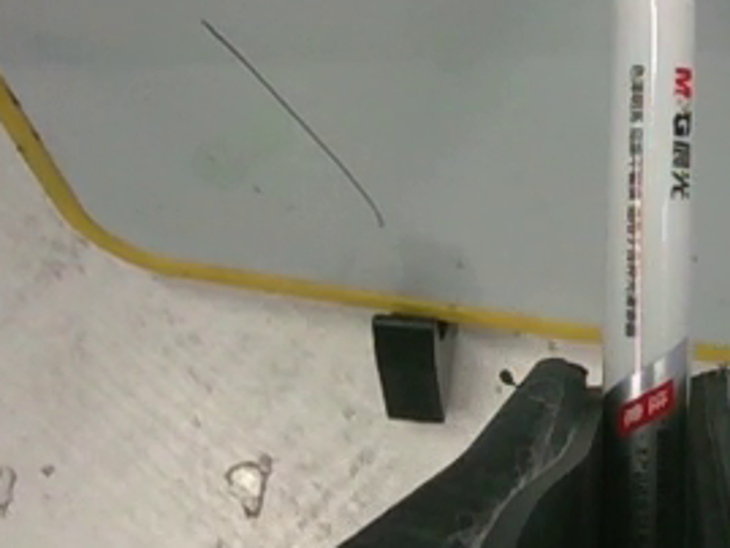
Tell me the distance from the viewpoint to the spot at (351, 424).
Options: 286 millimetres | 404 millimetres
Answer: 286 millimetres
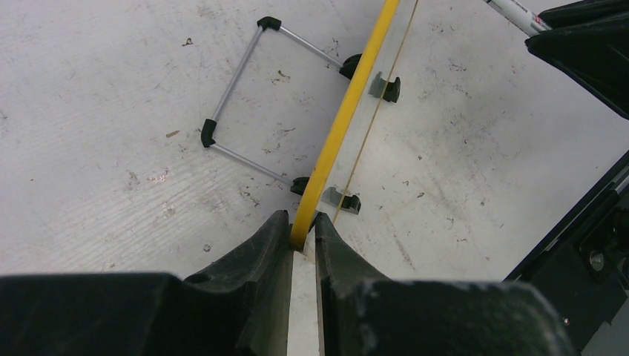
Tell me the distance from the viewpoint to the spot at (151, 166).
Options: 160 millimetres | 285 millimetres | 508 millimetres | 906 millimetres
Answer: 285 millimetres
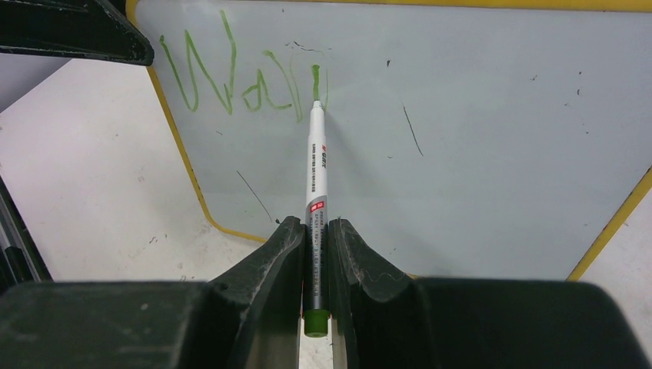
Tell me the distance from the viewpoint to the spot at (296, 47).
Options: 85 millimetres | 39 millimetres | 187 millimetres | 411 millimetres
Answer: 187 millimetres
